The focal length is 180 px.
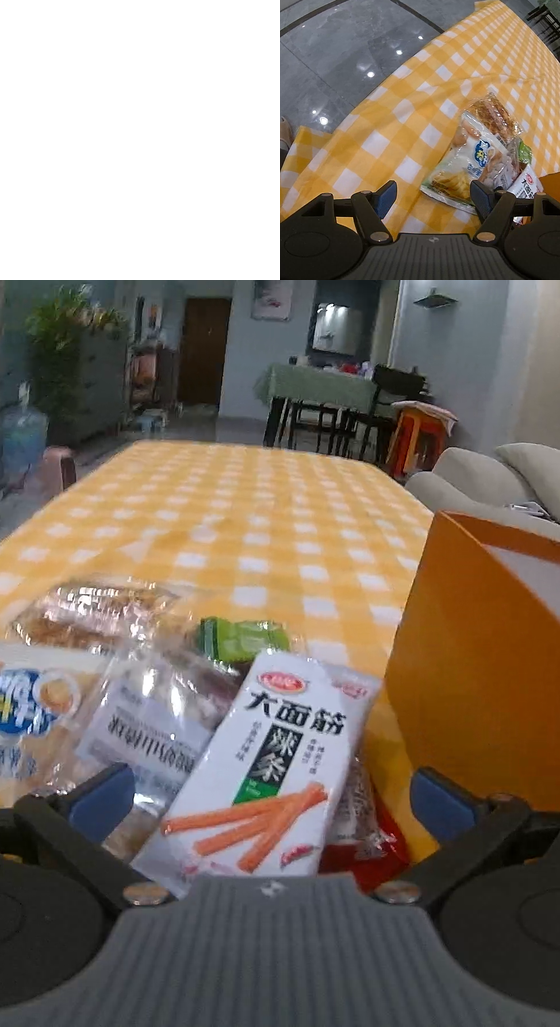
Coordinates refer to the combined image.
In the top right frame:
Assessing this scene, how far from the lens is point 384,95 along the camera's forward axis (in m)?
0.245

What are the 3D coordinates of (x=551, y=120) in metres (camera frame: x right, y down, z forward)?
(0.389, -0.060, 0.435)

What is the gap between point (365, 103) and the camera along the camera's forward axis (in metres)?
0.231

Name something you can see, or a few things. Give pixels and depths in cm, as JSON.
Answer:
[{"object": "yellow-and-white checked cloth", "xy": [408, 124], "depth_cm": 24.7}, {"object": "tabletop", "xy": [389, 134], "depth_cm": 23.2}]

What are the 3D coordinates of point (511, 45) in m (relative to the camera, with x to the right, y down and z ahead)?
(0.294, -0.315, 0.480)

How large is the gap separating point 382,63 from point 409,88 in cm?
57.8

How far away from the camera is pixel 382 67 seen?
2.452ft

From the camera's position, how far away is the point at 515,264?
41mm

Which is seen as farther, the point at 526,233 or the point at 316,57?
the point at 316,57

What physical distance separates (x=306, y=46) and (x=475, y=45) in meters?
0.726

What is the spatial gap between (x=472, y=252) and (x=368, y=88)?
0.723m

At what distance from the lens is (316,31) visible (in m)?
0.661

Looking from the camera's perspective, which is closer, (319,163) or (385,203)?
(385,203)

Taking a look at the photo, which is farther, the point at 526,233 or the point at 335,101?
the point at 335,101

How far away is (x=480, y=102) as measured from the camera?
27.4 cm

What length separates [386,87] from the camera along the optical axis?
25.1cm

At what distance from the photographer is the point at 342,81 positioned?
0.656 meters

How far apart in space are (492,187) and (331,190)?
8.24 inches
